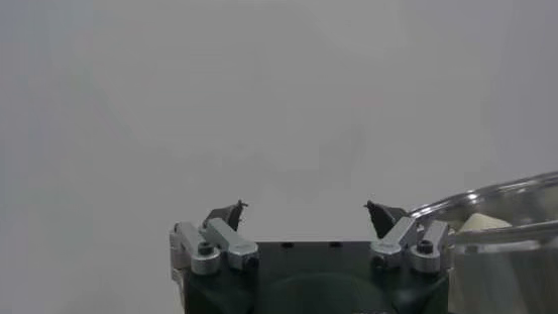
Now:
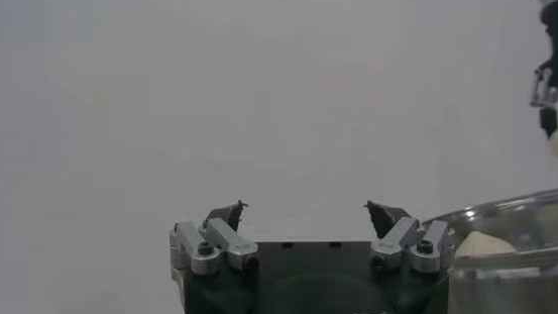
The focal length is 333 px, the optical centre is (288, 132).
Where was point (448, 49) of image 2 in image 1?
[451, 35]
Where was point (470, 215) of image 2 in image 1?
[472, 198]
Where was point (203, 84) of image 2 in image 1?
[206, 71]
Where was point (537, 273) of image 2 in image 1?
[537, 245]
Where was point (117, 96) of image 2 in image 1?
[121, 84]
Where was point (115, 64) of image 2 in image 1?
[118, 51]
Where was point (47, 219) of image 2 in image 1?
[55, 205]
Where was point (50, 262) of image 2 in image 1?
[59, 247]
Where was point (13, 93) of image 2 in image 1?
[18, 81]
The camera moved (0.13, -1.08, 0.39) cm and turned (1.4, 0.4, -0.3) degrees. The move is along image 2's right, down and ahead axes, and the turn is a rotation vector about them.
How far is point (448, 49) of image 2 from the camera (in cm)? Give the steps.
Same point in image 1: (451, 35)
Lens distortion: small
With the camera's turn undone = (451, 35) rotated by (-1.4, -0.4, 0.3) degrees = (448, 45)
Disparity in y = 45 - 49 = -4 px, too small to triangulate
Estimated depth ≈ 74.4 cm
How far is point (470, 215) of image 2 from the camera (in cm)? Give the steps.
Same point in image 1: (472, 198)
Lens distortion: small
With the camera's turn undone = (472, 198) rotated by (-1.4, -0.4, 0.3) degrees = (470, 207)
Disparity in y = 207 - 215 = -8 px, too small to triangulate
Estimated depth ≈ 45.8 cm
